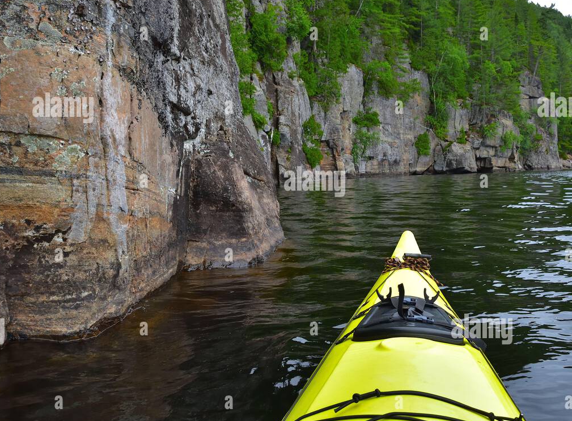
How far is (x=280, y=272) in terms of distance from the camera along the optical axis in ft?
22.5

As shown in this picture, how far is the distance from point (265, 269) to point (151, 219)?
213 centimetres

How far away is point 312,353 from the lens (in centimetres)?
410

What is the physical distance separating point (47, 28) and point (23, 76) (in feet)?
1.72

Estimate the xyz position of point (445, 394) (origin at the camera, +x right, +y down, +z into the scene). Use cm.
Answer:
(90, 103, 243)

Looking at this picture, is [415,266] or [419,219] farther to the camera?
[419,219]

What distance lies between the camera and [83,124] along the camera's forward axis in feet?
14.4

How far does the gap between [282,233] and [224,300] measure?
354cm

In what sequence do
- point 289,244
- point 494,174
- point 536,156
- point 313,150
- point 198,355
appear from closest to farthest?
point 198,355 < point 289,244 < point 313,150 < point 494,174 < point 536,156

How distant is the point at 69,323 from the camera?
14.2 feet

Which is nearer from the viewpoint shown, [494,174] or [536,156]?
[494,174]

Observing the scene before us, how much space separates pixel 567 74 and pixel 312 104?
49.9m

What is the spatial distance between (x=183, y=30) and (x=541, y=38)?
68127mm

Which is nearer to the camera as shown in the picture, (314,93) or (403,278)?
(403,278)

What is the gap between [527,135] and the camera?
53294 mm

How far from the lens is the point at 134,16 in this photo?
5.49 meters

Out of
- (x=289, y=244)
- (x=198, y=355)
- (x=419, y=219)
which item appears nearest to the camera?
(x=198, y=355)

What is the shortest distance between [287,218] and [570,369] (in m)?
9.04

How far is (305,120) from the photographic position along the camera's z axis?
102 ft

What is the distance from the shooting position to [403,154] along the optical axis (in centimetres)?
4212

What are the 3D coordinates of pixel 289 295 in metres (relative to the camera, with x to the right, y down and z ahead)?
(0.05, 1.12, 5.77)

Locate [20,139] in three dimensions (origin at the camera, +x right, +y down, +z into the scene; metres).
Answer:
(-2.39, -0.64, 4.15)

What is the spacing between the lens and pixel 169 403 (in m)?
3.29
